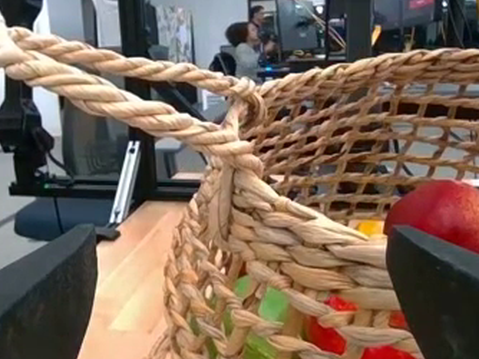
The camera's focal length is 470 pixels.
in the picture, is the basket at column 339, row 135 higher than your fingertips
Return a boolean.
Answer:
True.
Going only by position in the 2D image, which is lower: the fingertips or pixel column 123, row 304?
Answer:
Pixel column 123, row 304.
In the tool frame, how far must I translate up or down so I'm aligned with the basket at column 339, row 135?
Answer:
63 millimeters down.
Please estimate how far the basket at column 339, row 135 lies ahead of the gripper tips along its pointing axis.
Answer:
Approx. 286 millimeters.
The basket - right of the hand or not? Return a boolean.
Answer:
true
